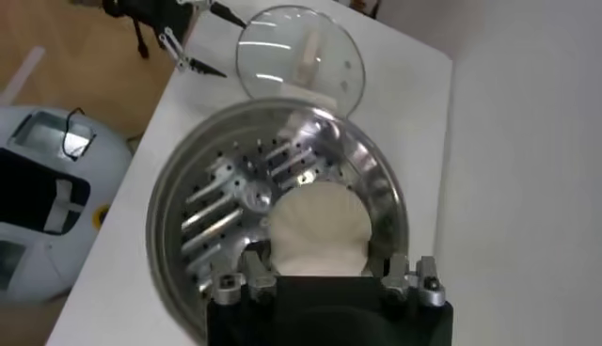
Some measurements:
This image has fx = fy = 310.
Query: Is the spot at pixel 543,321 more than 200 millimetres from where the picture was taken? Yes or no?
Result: Yes
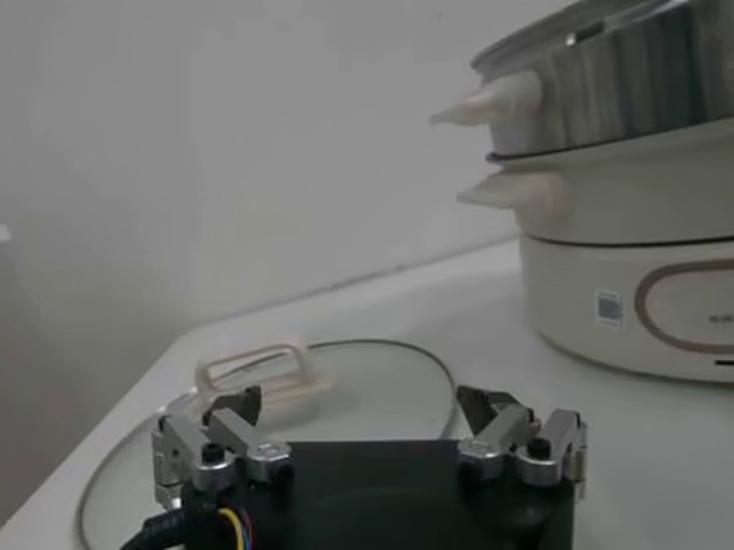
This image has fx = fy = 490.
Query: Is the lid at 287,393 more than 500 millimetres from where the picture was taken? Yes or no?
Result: No
